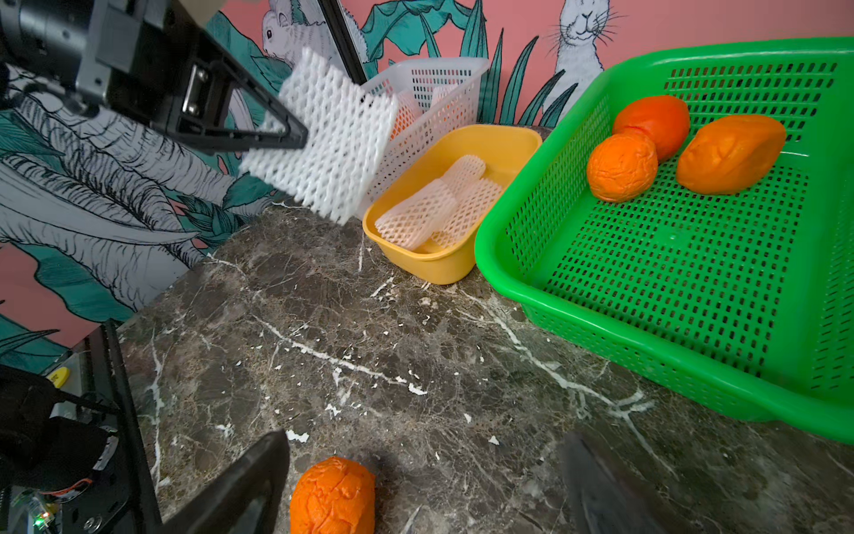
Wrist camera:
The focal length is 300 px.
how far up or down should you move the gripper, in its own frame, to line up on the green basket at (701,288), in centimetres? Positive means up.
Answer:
-4
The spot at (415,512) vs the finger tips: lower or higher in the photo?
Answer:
lower
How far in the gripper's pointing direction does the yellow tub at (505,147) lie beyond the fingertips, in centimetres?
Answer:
42
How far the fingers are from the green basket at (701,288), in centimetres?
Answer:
31
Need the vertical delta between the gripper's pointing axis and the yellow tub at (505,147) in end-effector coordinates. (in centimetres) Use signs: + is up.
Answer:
5
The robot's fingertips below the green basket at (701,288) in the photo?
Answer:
yes
